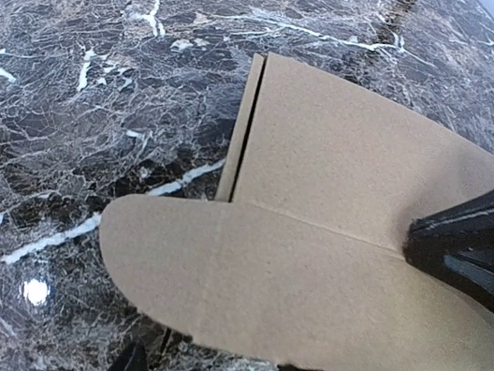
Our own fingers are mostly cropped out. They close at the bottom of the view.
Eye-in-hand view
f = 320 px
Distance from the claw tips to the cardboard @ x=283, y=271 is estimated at 3.5 centimetres.
